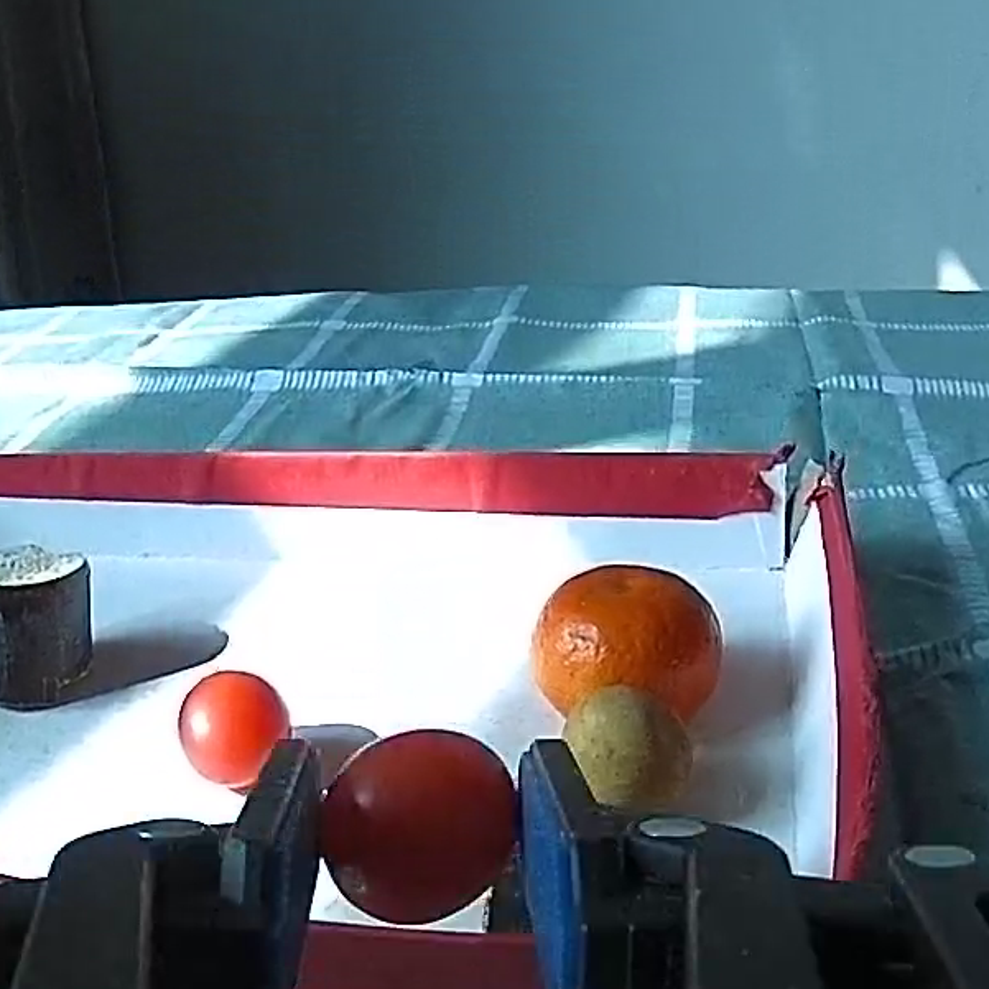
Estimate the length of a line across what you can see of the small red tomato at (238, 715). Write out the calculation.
Actual size ≈ 2.6 cm
Endpoints: (197, 772), (266, 679)
Apparent size = sqrt((266 - 197)^2 + (772 - 679)^2) = 116 px
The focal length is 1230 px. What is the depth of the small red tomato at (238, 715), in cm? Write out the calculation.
Distance = focal length * actual size / apparent size = 1230 * 2.6 / 116 = 27.6 cm
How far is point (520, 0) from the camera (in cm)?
111.3
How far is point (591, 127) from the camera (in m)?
1.13
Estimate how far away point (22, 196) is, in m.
1.36
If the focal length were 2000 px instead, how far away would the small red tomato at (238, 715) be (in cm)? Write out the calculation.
Distance = focal length * actual size / apparent size = 2000 * 2.6 / 116 = 44.8 cm
